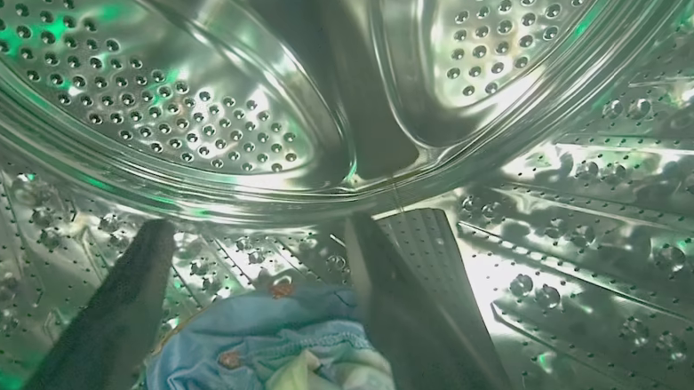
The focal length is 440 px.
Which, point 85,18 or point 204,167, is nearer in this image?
point 85,18

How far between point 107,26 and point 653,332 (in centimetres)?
35.9

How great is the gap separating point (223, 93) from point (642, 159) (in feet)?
0.90

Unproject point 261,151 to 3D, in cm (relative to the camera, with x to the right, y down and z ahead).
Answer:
(-6.9, -3.5, 34.7)

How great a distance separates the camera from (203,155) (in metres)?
0.34

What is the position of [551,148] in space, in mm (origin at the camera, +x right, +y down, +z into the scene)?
(145, -34, 335)

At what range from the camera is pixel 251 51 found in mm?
294

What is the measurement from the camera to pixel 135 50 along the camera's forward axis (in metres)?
0.28

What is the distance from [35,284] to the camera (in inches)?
9.72

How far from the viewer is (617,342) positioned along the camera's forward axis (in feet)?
0.81

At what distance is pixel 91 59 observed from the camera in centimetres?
27.3

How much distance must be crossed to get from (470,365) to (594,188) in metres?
0.27

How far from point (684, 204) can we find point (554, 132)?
0.10 meters

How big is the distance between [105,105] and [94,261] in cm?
11.4

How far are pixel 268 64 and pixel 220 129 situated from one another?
0.07 metres

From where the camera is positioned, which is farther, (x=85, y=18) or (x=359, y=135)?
(x=359, y=135)

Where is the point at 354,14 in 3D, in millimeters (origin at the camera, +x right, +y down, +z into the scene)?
(5, -119, 281)

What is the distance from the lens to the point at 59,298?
254 millimetres

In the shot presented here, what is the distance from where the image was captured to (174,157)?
1.098 ft

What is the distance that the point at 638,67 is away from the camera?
0.960 feet
